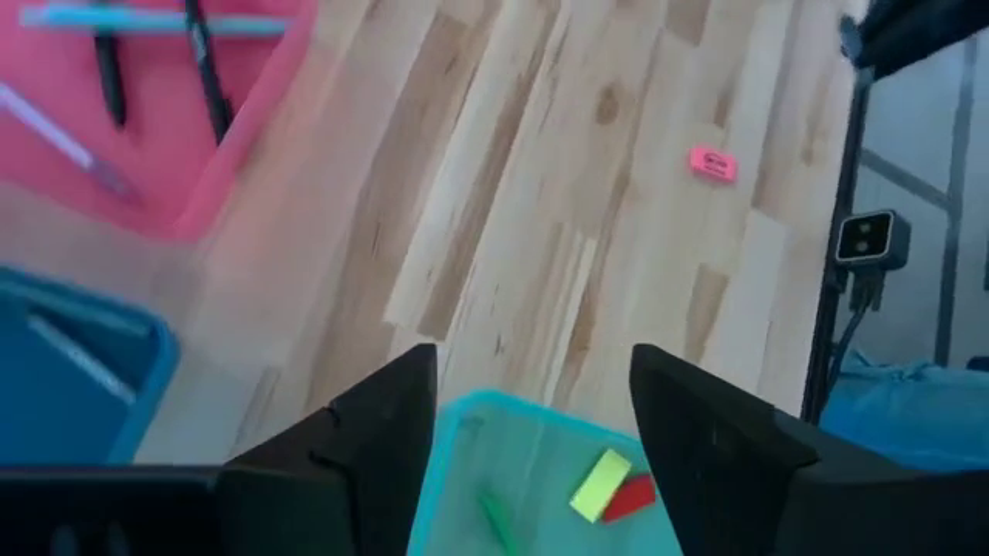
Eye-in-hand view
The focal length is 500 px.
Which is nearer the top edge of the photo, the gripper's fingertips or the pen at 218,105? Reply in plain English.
The pen at 218,105 is nearer the top of the photo than the gripper's fingertips.
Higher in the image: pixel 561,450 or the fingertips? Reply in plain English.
In the image, the fingertips appear higher than pixel 561,450.
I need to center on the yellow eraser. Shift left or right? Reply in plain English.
Hmm, right.
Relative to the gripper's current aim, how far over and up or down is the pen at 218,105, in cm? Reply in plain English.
About 18.0 centimeters to the left and 5.3 centimeters up.
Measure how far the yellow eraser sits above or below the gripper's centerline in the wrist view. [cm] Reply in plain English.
A correction of 19.8 centimeters down.
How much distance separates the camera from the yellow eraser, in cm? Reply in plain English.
It's 35.7 centimeters away.
